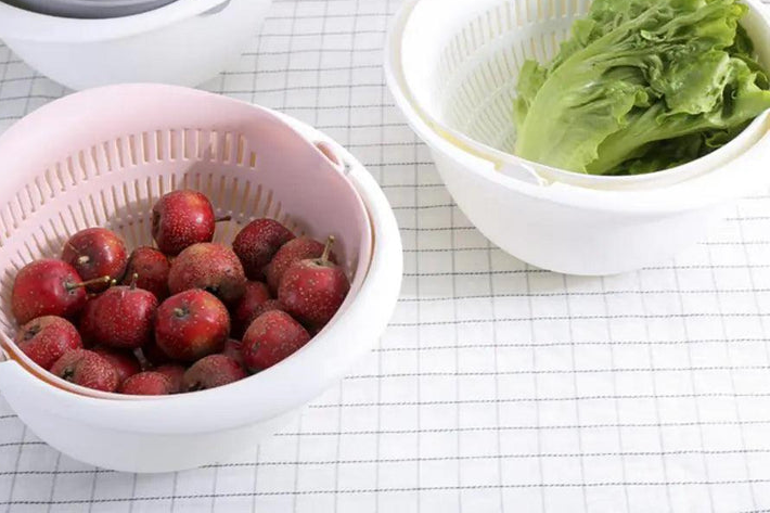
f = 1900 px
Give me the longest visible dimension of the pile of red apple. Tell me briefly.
6.9 inches or so.

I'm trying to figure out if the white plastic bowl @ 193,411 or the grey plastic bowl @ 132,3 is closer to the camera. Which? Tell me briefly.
The white plastic bowl is closer to the camera.

